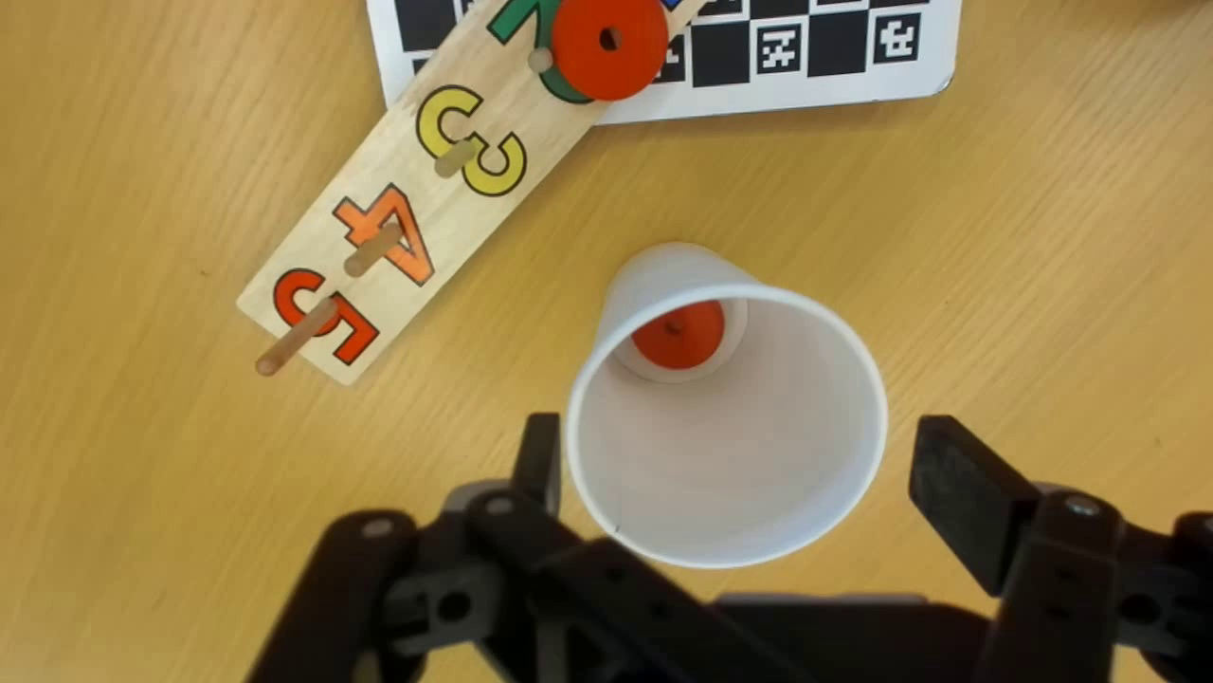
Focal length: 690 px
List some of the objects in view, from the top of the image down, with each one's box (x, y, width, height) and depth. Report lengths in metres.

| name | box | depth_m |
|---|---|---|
| wooden number peg board | [238, 0, 369, 384] | 0.239 |
| red wooden disc | [552, 0, 117, 101] | 0.223 |
| black and white checkerboard | [368, 0, 592, 123] | 0.240 |
| white plastic cup | [565, 243, 323, 325] | 0.240 |

